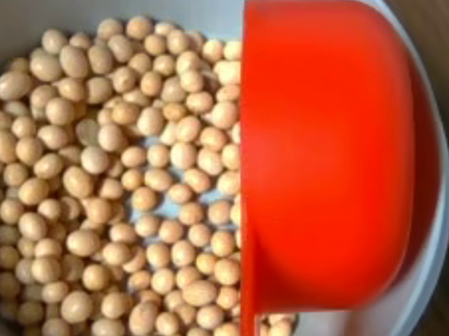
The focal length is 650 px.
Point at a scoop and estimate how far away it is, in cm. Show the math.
Position in the image: (324, 76)
Edge pixels: (241, 222), (410, 222)
Size in the image = 410 − 241 = 169 px
Real size ≈ 3.0 cm
Distance from the camera = focal length × real size ÷ size in the image = 650 × 3.0 ÷ 169 = 11.5 cm
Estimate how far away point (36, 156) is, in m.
0.157
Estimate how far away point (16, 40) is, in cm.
15.7
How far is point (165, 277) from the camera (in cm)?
16.1
